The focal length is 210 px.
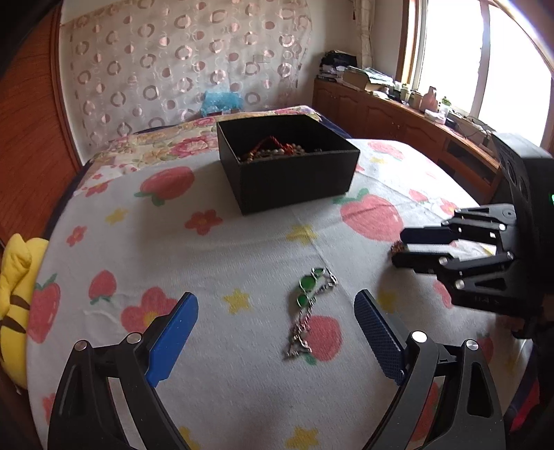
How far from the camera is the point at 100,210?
20.1 centimetres

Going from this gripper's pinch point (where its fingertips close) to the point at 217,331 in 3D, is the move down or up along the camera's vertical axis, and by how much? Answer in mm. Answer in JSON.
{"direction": "down", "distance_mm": 28}

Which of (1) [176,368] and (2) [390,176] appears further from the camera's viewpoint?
(2) [390,176]

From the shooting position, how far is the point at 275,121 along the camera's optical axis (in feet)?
0.841

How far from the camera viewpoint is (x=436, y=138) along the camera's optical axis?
0.918 metres

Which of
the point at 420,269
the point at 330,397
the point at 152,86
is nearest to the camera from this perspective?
the point at 330,397

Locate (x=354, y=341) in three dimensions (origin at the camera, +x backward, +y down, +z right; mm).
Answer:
(-124, 72, 53)

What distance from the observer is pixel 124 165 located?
2.471 feet

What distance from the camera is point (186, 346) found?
0.117 meters

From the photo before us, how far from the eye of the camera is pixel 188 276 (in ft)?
0.502

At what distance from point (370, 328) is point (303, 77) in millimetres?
2300

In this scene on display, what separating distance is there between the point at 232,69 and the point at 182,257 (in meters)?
2.028

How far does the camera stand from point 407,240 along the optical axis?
0.176m

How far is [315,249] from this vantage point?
0.177 meters

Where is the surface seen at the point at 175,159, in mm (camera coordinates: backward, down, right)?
(-832, -341, -450)

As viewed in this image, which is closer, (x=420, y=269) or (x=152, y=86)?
(x=420, y=269)

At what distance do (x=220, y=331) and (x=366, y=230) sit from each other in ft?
0.516

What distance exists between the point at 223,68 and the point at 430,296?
210.6 cm

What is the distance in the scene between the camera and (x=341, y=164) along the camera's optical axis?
19.7 cm

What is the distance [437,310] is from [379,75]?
6.133ft

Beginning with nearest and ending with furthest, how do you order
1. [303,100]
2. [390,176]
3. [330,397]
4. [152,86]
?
[330,397] < [390,176] < [152,86] < [303,100]

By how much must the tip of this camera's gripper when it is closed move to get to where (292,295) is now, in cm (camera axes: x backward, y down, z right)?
(-1.7, 0.8, 1.2)

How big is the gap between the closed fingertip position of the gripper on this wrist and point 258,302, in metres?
0.021

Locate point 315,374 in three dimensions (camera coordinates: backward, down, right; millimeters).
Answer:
(-110, 86, 24)

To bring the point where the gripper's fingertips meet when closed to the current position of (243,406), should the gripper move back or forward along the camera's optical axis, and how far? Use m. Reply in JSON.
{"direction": "back", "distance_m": 0.036}

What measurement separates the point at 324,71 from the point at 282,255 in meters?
2.280

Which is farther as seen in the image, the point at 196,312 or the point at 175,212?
the point at 175,212
